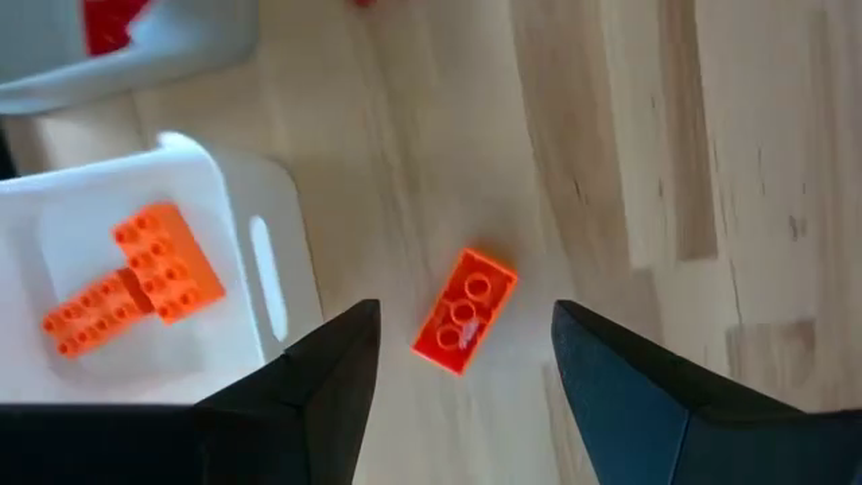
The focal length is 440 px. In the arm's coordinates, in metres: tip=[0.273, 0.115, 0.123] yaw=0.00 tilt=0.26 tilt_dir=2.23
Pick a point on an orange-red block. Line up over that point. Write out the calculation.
Orange-red block: pixel (482, 282)
Where the gripper would land: (493, 247)
Offset right in the image ≈ -0.005 m
Offset up in the image ≈ -0.016 m
Image right, in the arm's axes = (cos(yaw), sin(yaw)) = (cos(0.00), sin(0.00)) = (1.000, 0.000)
Image up, in the arm's axes = (-sin(yaw), cos(yaw)) = (0.000, 1.000)
Move = offset right * image right + offset up * image up = -0.005 * (1.000, 0.000) + (-0.016) * (0.000, 1.000) = (-0.005, -0.016) m
New position = tip + move = (0.273, 0.115) + (-0.005, -0.016) = (0.268, 0.099) m
Length of the move = sqrt((-0.005)^2 + (-0.016)^2) = 0.017 m
Already lined up (within 0.02 m)? 0.017 < 0.02, so yes
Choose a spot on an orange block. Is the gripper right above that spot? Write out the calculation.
Orange block: pixel (166, 257)
Where the gripper would land: (493, 247)
Offset right in the image ≈ -0.180 m
Offset up in the image ≈ -0.005 m
Image right, in the arm's axes = (cos(yaw), sin(yaw)) = (cos(0.00), sin(0.00)) = (1.000, 0.000)
Image up, in the arm's axes = (-sin(yaw), cos(yaw)) = (0.000, 1.000)
Move = offset right * image right + offset up * image up = -0.180 * (1.000, 0.000) + (-0.005) * (0.000, 1.000) = (-0.180, -0.005) m
New position = tip + move = (0.273, 0.115) + (-0.180, -0.005) = (0.093, 0.110) m
Length of the move = sqrt((-0.180)^2 + (-0.005)^2) = 0.180 m
Lined up (within 0.02 m)? 0.180 >= 0.02, so no
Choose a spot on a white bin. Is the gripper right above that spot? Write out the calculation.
White bin: pixel (166, 364)
Where the gripper would land: (493, 247)
Offset right in the image ≈ -0.206 m
Offset up in the image ≈ -0.078 m
Image right, in the arm's axes = (cos(yaw), sin(yaw)) = (cos(0.00), sin(0.00)) = (1.000, 0.000)
Image up, in the arm's axes = (-sin(yaw), cos(yaw)) = (0.000, 1.000)
Move = offset right * image right + offset up * image up = -0.206 * (1.000, 0.000) + (-0.078) * (0.000, 1.000) = (-0.206, -0.078) m
New position = tip + move = (0.273, 0.115) + (-0.206, -0.078) = (0.067, 0.037) m
Length of the move = sqrt((-0.206)^2 + (-0.078)^2) = 0.220 m
Lined up (within 0.02 m)? 0.220 >= 0.02, so no
